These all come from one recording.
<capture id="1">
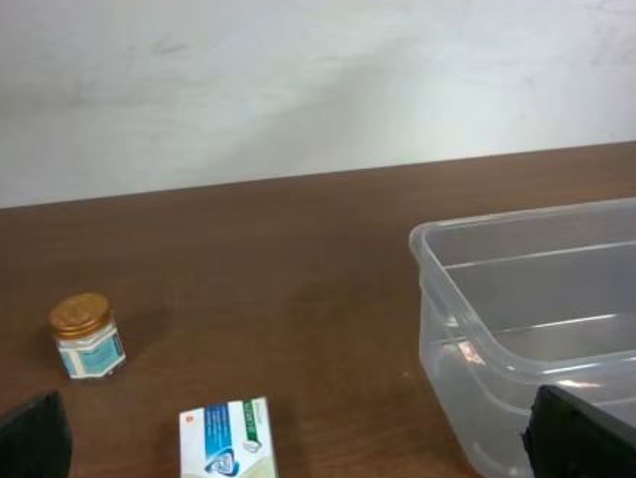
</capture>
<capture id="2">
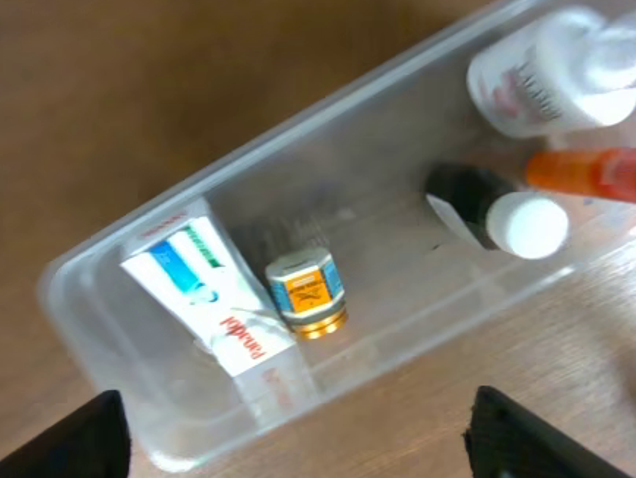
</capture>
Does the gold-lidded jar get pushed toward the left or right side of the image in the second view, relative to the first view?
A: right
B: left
A
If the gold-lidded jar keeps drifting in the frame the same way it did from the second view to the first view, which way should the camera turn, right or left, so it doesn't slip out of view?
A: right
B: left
B
